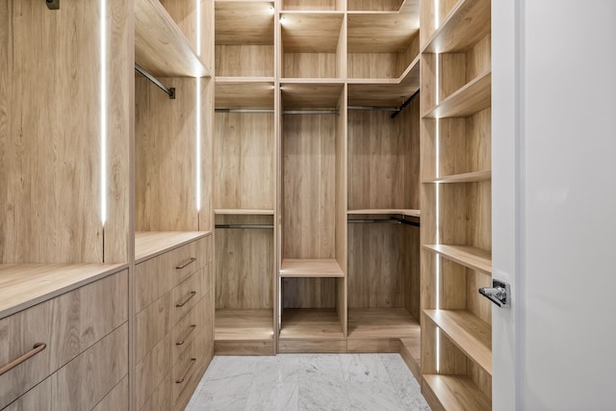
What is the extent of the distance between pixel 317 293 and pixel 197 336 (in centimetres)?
124

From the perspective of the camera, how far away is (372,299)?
3.06 meters

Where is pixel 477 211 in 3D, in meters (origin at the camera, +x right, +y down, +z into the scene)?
(0.89, 0.03, 1.83)

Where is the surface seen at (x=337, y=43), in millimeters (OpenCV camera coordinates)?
(239, -1316, 2838)

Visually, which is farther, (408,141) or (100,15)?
(408,141)

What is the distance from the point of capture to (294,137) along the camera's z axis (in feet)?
9.93

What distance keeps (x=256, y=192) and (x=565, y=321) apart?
99.4 inches

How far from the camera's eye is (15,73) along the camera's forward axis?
46.1 inches

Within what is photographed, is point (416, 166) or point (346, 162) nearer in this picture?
point (346, 162)

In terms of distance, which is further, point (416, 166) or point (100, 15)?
point (416, 166)

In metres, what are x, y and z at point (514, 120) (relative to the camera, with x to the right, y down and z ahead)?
(0.54, -0.22, 0.91)

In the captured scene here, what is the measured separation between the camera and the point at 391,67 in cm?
300

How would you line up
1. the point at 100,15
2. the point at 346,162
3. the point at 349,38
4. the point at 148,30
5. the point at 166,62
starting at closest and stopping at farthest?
the point at 100,15 < the point at 148,30 < the point at 166,62 < the point at 346,162 < the point at 349,38

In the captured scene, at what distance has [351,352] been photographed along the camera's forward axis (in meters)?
2.48

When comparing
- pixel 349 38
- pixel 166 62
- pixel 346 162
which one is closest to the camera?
pixel 166 62

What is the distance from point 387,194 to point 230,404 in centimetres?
199

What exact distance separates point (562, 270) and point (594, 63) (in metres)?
0.42

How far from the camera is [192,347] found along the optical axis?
195 cm

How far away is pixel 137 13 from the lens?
4.91 feet

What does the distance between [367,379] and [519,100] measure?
6.02ft

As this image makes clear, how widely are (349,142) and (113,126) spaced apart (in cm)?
210

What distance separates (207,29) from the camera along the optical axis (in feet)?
7.55

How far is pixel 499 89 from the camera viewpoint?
99cm
